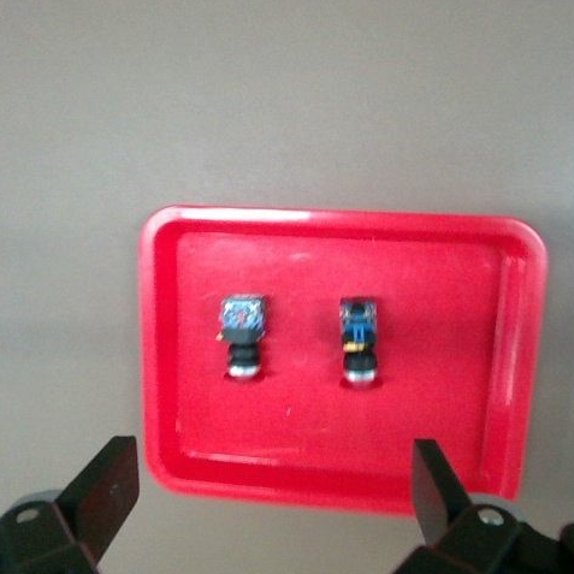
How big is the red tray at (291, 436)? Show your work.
Physical size ≈ 33.3 cm
Opposite edges: (142, 353), (533, 368)
Apparent size = sqrt((533 - 142)^2 + (368 - 353)^2) = 391 px
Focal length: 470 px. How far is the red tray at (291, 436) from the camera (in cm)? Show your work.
Distance = focal length * physical size / apparent size = 470 * 33.3 / 391 = 40.0 cm
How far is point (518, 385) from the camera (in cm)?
38.5
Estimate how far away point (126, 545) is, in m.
0.479
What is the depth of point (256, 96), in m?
0.394
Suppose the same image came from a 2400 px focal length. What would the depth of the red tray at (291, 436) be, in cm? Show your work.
Distance = focal length * physical size / apparent size = 2400 * 33.3 / 391 = 204.4 cm
